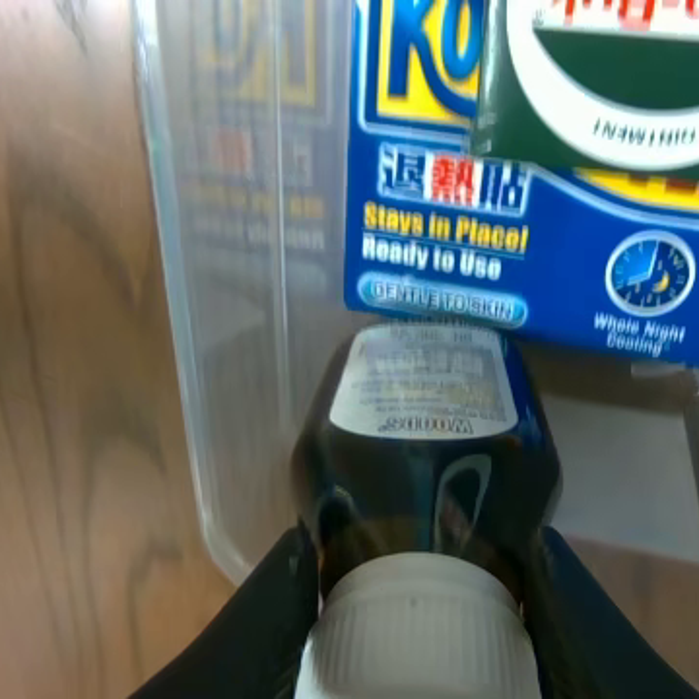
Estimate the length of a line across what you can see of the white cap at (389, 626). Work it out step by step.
Physical span ≈ 2.6 cm
Edges: (315, 626), (521, 626)
Span in pixels = 521 - 315 = 206 px
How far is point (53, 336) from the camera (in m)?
0.25
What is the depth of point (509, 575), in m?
0.09
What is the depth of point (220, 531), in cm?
28.3
